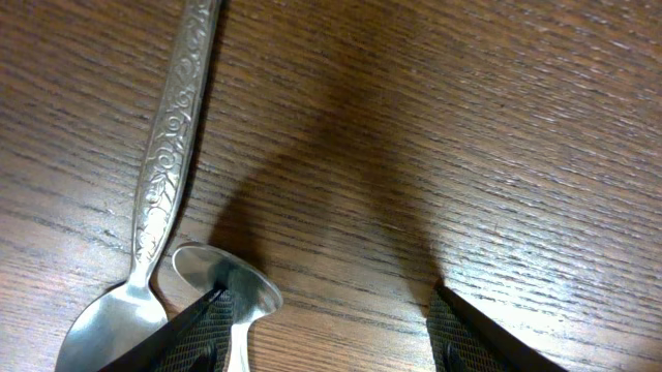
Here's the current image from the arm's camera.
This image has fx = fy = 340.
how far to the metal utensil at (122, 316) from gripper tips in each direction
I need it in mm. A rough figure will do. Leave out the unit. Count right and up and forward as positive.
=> -58, -2, -3
